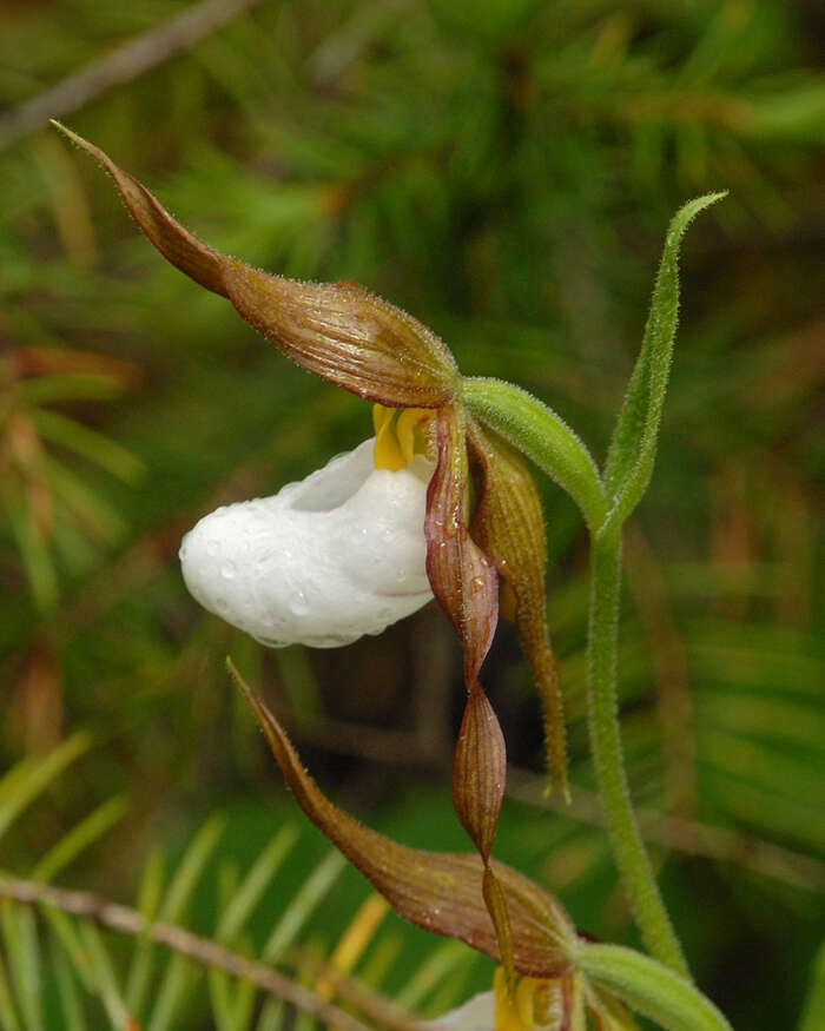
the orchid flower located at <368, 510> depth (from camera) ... 19.2 cm
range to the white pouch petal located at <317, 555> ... 18.8 cm
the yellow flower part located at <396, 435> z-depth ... 19.5 cm
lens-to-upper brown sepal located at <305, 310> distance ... 17.9 cm
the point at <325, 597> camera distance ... 18.5 cm
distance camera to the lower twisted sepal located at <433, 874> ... 19.3 cm
